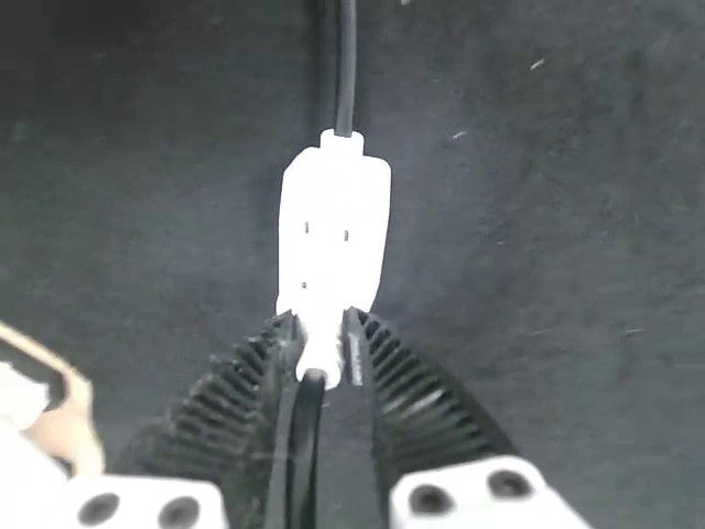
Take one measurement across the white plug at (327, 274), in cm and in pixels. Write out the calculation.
Physical size ~ 6.2 cm
Opposite edges: (317, 368), (342, 138)
Apparent size = sqrt((342 - 317)**2 + (368 - 138)**2) = 231 px
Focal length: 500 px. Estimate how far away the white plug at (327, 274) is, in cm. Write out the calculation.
Depth = focal length * physical size / apparent size = 500 * 6.2 / 231 = 13.4 cm
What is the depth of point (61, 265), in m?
0.17
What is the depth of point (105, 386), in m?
0.19
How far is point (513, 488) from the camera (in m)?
0.08
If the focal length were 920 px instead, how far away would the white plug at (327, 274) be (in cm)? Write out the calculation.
Depth = focal length * physical size / apparent size = 920 * 6.2 / 231 = 24.7 cm
